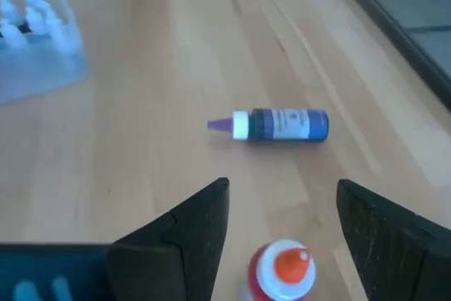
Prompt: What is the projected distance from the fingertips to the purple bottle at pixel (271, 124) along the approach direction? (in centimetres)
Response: 15.7 cm

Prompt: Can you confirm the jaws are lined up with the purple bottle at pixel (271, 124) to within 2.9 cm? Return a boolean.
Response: true

